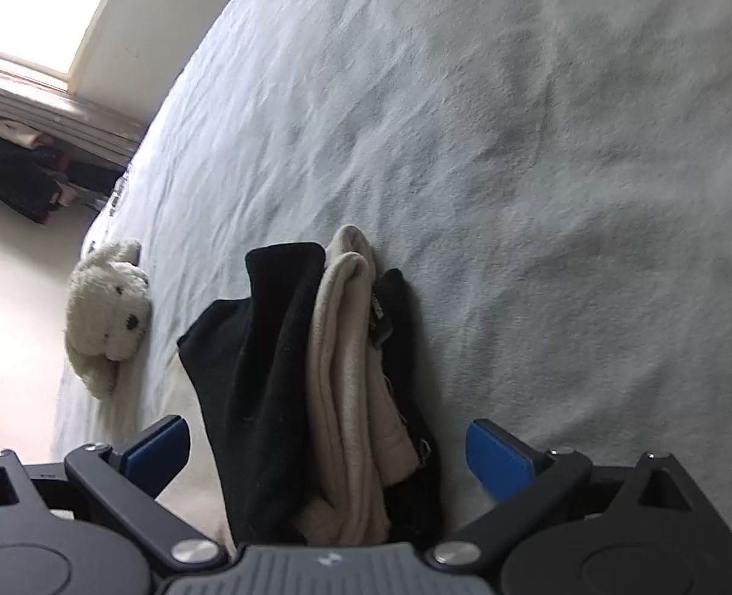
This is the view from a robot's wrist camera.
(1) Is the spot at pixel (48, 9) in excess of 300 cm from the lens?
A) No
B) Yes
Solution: A) No
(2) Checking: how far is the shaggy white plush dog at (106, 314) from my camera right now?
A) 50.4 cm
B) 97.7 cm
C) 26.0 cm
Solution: A) 50.4 cm
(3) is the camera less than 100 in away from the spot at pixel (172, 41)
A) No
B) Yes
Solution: B) Yes
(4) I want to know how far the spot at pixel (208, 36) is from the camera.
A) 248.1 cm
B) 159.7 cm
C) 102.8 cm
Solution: C) 102.8 cm
